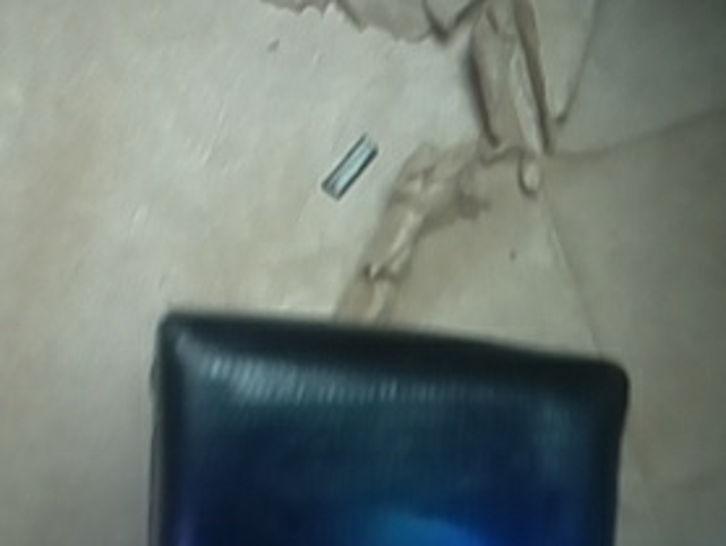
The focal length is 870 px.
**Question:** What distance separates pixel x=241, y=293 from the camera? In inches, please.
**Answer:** About 4.0 inches.

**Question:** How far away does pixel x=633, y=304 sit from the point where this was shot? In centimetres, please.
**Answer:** About 10.7 centimetres.

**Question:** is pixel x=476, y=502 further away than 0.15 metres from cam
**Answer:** Nope.

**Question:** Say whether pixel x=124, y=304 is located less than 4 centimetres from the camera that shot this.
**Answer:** Nope.

